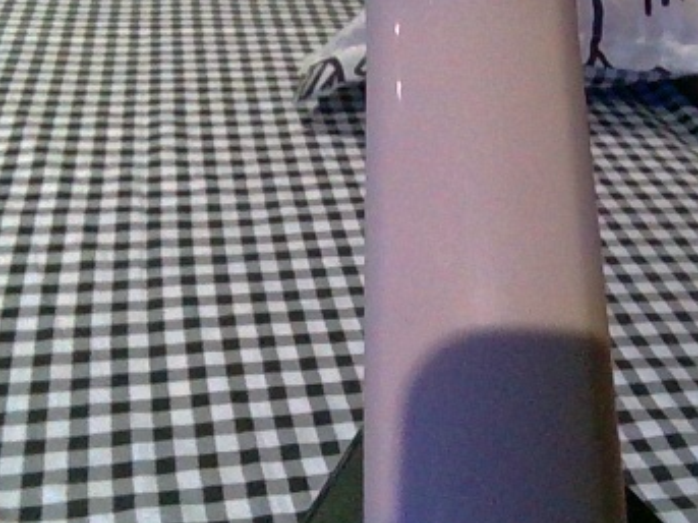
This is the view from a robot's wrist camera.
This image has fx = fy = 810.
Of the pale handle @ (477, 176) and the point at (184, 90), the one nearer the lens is the pale handle @ (477, 176).
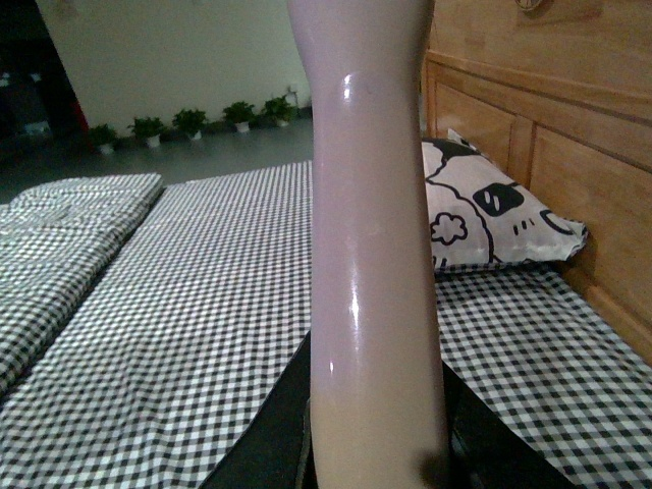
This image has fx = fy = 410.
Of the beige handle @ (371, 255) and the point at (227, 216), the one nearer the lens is the beige handle @ (371, 255).
